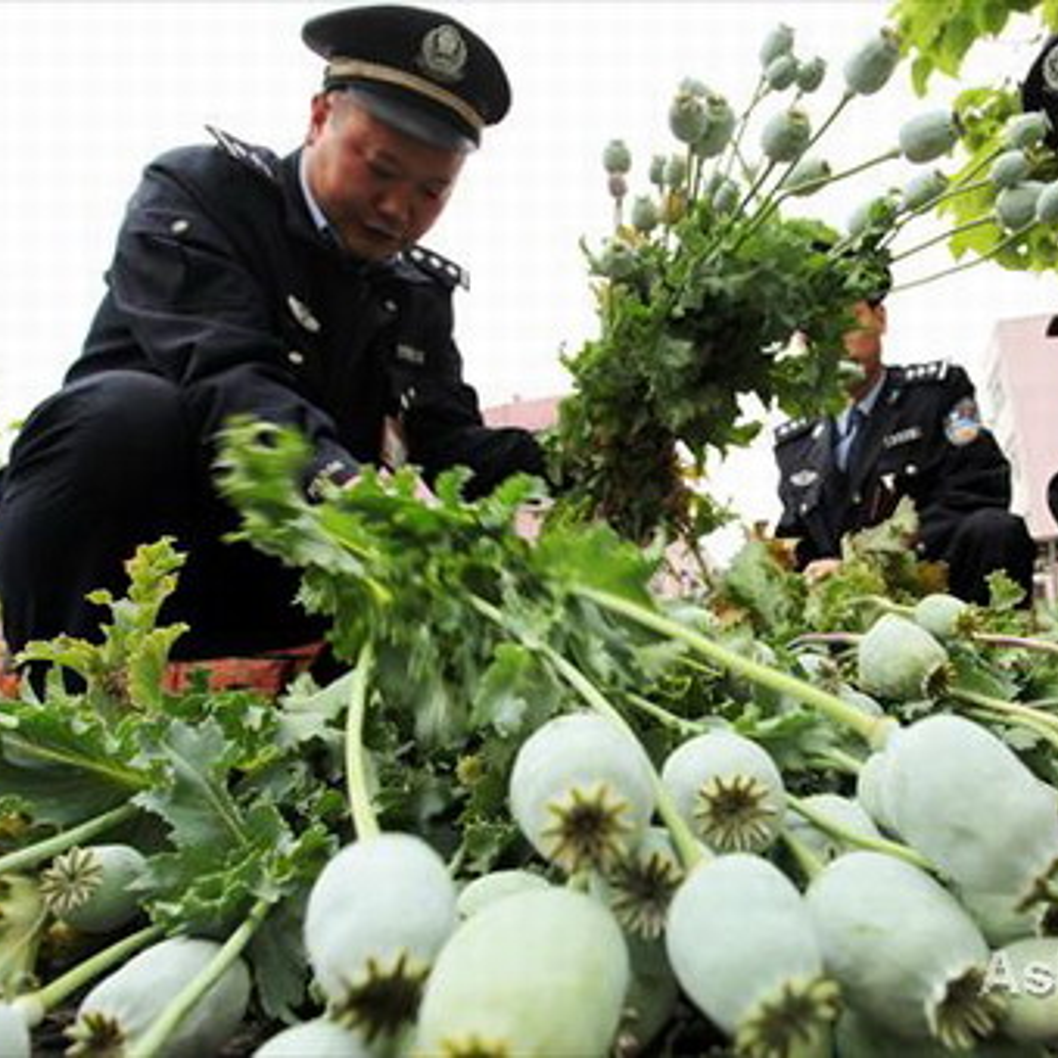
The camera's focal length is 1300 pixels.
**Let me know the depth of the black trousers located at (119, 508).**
~156.8 centimeters.

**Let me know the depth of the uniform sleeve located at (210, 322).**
~164.8 centimeters.

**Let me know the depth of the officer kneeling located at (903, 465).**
~273.8 centimeters.

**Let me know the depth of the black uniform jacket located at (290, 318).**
~192.0 centimeters.

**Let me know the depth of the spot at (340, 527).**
~73.1 centimeters.

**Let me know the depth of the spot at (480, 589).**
~73.6 centimeters.

